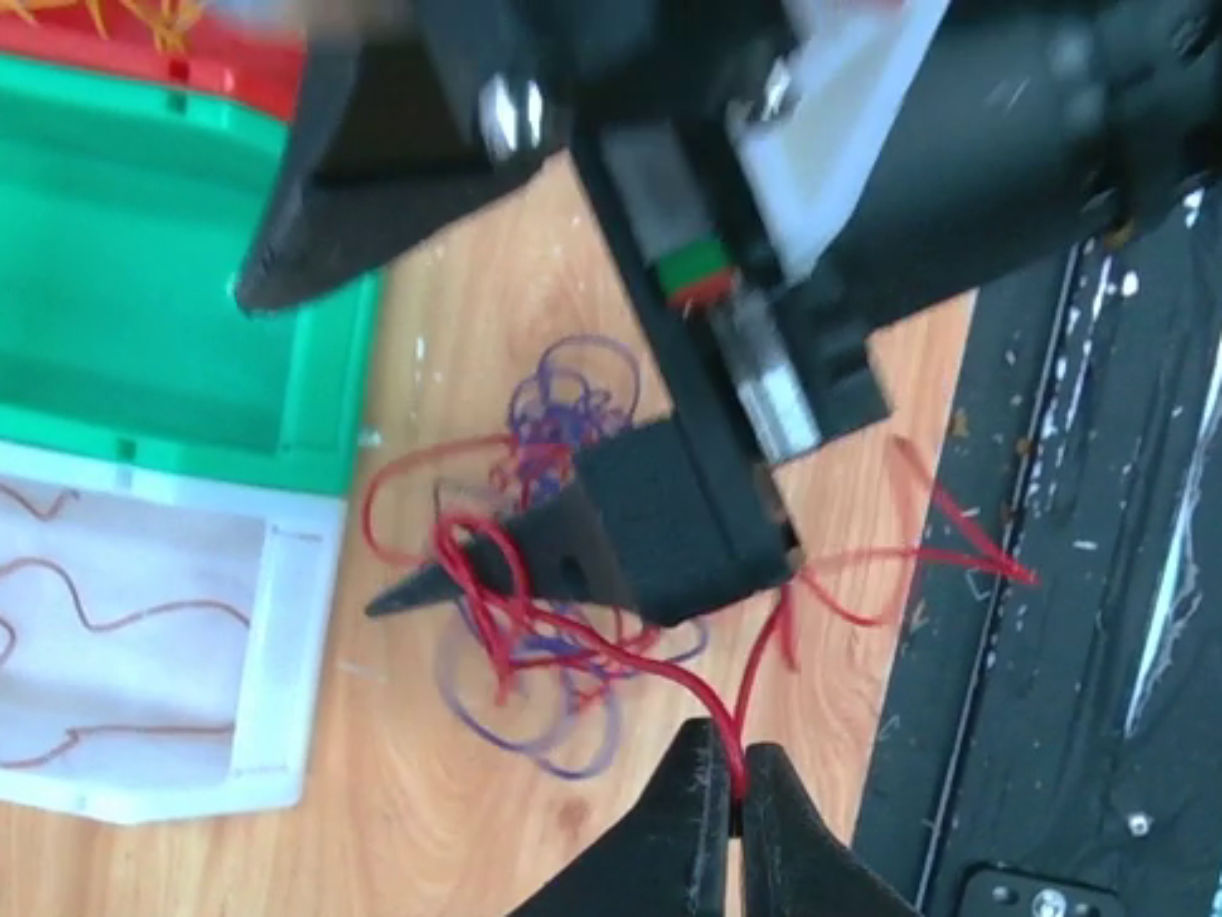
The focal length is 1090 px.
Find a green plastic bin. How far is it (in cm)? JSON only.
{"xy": [18, 200], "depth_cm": 42.1}
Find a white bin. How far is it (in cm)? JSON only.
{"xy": [167, 699], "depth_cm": 44.1}
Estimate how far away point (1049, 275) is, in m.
0.436
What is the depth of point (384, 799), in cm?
44.9
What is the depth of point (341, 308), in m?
0.392
